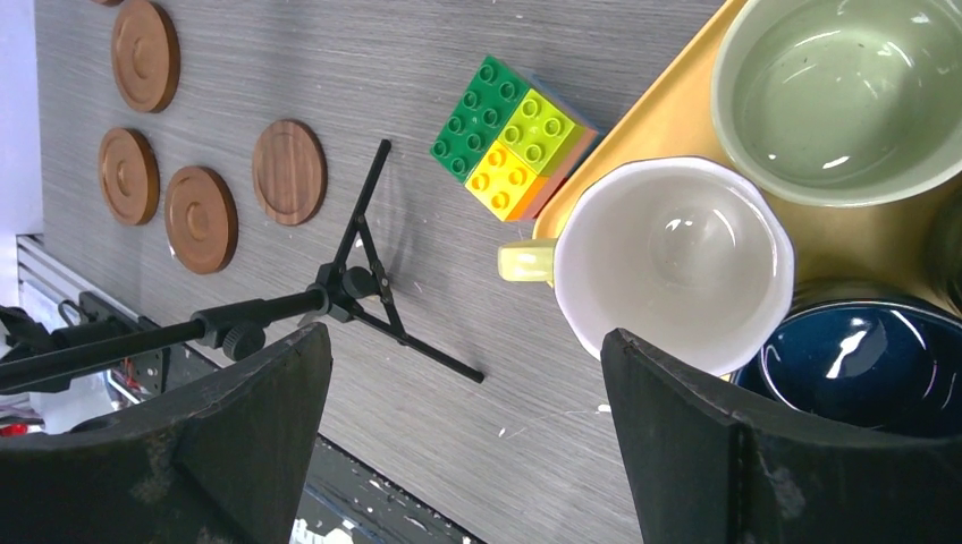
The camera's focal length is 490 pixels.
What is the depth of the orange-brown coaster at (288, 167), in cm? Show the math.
Physical size ≈ 8.8 cm
Opposite edges: (289, 120), (289, 224)
Size in pixels = 224 − 120 = 104 px
Distance from the camera = focal length × physical size ÷ size in pixels = 490 × 8.8 ÷ 104 = 41.5 cm
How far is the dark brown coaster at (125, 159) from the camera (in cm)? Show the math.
Physical size ≈ 10.6 cm
Opposite edges: (129, 129), (129, 224)
Size in pixels = 224 − 129 = 95 px
Distance from the camera = focal length × physical size ÷ size in pixels = 490 × 10.6 ÷ 95 = 54.7 cm
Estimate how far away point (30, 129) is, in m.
0.673
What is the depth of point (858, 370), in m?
0.242
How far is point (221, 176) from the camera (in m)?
0.477
